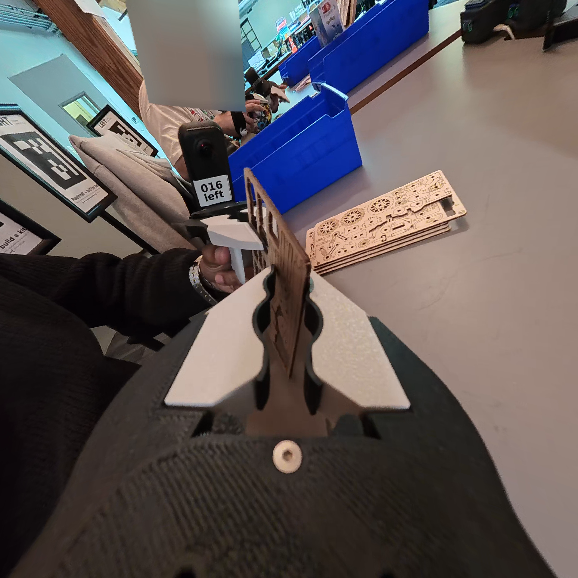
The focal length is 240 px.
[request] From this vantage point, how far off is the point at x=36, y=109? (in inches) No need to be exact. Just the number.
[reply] 119
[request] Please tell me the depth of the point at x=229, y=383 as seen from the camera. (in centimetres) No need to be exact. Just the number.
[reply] 7
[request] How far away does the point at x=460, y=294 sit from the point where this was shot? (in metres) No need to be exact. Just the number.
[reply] 0.20
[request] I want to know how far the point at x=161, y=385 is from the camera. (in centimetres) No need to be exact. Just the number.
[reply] 7
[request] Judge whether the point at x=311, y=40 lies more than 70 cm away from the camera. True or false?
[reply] True
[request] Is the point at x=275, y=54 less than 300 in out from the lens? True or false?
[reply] True
